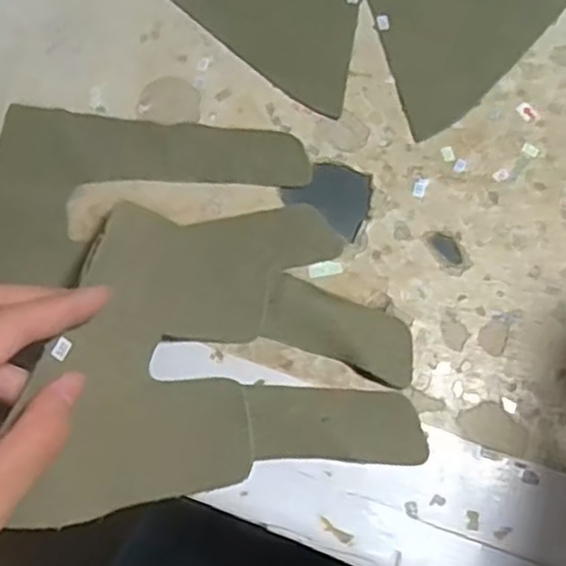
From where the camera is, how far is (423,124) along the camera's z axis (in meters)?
0.353

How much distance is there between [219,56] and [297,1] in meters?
0.050

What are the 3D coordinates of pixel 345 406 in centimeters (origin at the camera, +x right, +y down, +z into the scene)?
(2.6, 5.1, 31.1)

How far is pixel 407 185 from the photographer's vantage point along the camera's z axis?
34.3cm

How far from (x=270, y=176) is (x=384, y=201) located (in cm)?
5.4

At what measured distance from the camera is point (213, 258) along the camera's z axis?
32.1cm

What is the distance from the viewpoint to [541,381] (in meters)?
0.317

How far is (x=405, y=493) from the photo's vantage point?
0.303m

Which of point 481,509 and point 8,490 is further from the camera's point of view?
point 481,509

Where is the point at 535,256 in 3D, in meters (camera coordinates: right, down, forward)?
(0.114, -0.012, 0.335)

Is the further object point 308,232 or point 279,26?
point 279,26

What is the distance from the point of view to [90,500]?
10.99 inches

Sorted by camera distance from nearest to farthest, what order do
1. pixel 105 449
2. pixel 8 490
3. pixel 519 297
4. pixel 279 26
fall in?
pixel 8 490, pixel 105 449, pixel 519 297, pixel 279 26

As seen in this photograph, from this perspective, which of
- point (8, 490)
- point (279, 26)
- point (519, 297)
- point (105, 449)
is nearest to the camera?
point (8, 490)

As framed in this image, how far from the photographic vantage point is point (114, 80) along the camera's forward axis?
1.177 ft

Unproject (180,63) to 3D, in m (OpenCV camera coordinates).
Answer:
(-0.051, -0.109, 0.362)

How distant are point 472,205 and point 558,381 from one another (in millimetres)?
86

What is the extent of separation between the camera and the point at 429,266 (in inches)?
13.11

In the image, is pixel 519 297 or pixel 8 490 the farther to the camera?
pixel 519 297

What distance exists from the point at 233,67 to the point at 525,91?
144 millimetres

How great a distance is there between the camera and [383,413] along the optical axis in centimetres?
31.1

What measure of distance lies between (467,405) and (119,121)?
0.203 metres

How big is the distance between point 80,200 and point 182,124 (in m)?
0.060
